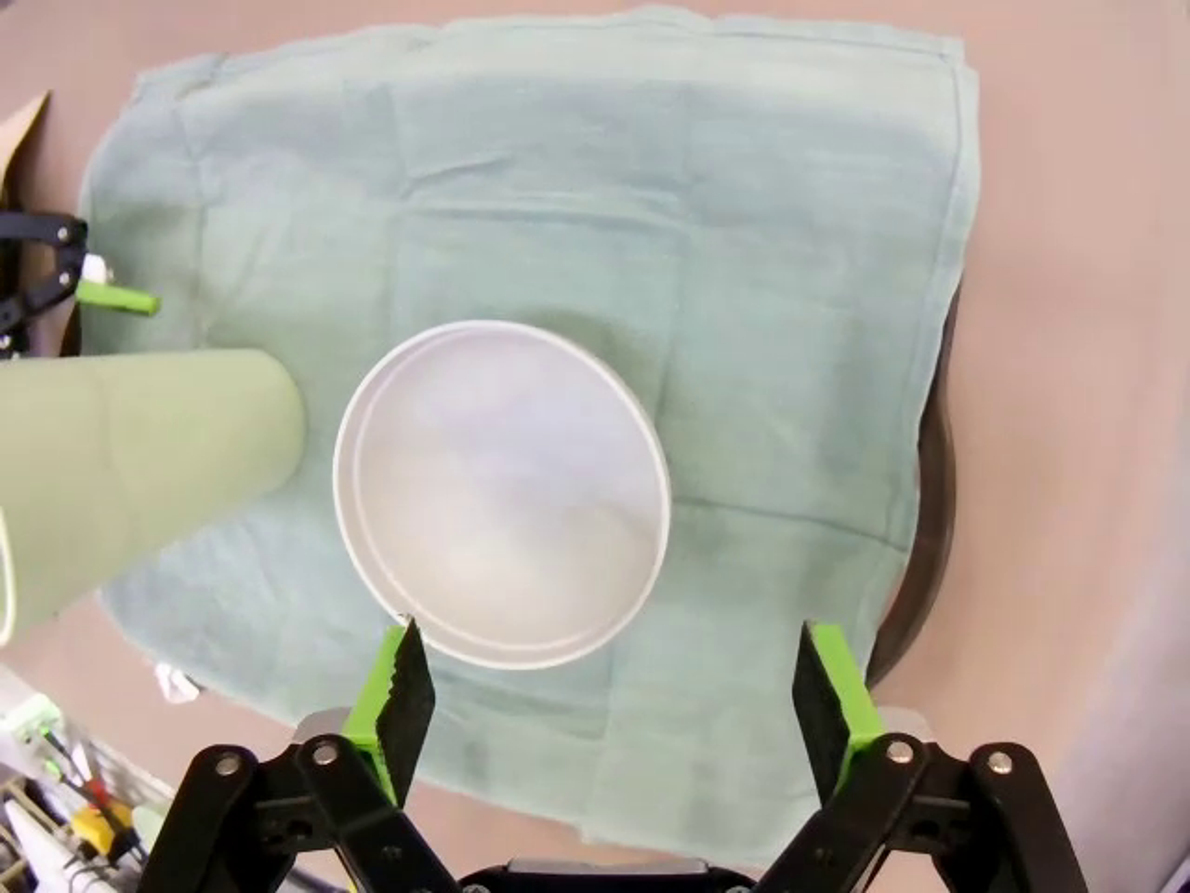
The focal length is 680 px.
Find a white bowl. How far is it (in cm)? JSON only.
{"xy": [502, 482], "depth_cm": 23.6}
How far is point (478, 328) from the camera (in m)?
0.203
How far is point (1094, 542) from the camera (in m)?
0.218
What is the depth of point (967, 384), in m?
0.219
